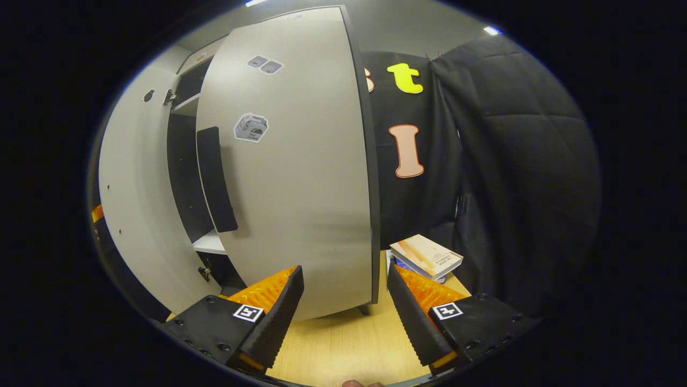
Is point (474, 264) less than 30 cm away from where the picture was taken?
no
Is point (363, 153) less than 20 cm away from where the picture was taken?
no
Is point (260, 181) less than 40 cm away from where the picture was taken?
yes
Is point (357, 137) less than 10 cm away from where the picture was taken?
no
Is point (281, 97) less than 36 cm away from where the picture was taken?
yes
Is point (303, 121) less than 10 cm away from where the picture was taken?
no
